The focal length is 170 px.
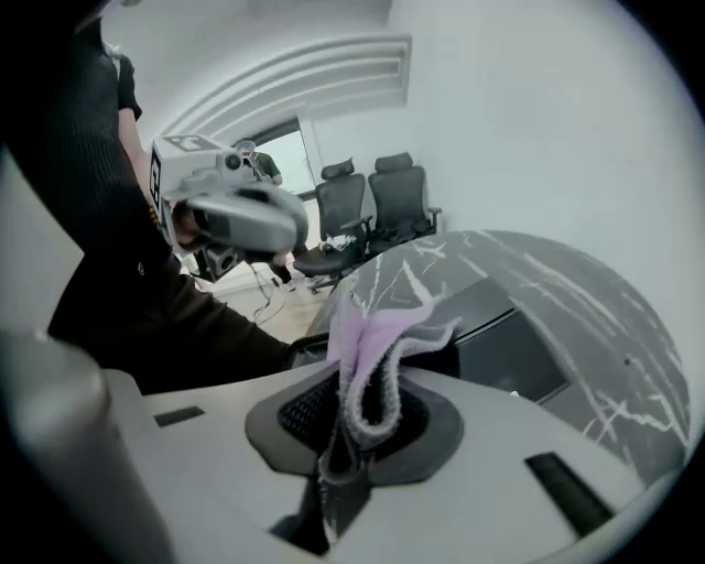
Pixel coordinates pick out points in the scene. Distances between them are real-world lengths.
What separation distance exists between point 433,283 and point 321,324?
229mm

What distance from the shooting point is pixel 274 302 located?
1.785 meters

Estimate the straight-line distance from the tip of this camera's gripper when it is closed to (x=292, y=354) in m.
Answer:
0.180

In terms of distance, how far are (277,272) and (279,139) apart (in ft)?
5.243

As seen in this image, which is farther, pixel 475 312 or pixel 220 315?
pixel 220 315

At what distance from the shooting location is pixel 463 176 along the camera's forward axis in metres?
0.842

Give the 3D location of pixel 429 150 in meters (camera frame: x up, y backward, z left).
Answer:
(1.069, -1.096, -0.592)

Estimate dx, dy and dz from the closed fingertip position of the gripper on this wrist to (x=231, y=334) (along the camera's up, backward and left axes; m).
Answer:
(-0.060, -0.190, 0.256)

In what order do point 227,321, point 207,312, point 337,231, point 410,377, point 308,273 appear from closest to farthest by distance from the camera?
point 410,377 < point 207,312 < point 227,321 < point 308,273 < point 337,231

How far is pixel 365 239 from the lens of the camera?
1298mm

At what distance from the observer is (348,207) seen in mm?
1362

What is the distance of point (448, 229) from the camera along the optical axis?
47.81 inches

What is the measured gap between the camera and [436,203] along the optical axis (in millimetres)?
1287

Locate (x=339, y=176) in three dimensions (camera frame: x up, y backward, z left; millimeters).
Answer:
(928, -1340, 148)

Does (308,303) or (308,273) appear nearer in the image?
(308,273)

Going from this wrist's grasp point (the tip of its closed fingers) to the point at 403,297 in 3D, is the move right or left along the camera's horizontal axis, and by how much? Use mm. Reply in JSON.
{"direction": "right", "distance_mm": 94}

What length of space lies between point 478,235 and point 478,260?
0.173m

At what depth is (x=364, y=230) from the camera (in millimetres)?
1347

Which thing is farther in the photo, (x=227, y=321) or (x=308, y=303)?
(x=308, y=303)

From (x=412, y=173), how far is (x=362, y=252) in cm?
85.2

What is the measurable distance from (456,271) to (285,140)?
2260 mm

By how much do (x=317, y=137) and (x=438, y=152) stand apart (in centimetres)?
112.3

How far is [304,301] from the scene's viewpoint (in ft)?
5.496

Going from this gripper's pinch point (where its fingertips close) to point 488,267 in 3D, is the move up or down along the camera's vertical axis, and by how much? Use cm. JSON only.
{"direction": "up", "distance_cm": 8.4}

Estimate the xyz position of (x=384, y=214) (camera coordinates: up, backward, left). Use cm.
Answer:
(60.8, -144.7, -25.9)

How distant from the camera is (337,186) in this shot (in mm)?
1349

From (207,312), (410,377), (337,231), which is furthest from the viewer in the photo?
(337,231)
